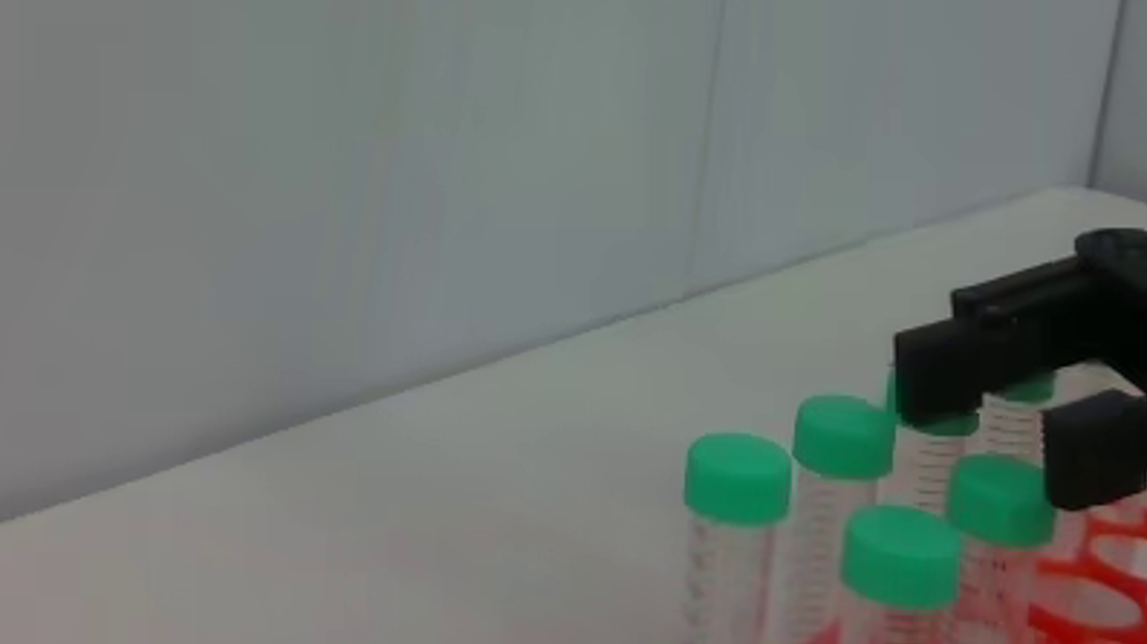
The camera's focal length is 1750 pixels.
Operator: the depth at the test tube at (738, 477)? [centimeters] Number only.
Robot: 35
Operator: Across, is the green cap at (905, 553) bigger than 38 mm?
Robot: Nope
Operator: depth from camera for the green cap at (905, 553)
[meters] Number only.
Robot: 0.32
